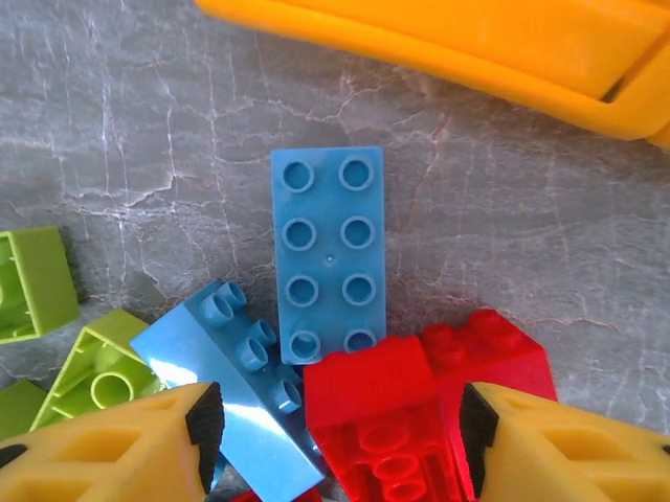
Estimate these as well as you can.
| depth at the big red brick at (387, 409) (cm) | 9.8 |
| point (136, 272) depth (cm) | 13.9 |
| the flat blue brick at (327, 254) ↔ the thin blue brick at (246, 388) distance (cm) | 4.3 |
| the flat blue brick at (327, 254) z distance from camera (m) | 0.117 |
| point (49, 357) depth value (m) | 0.144 |
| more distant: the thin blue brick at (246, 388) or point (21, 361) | point (21, 361) |
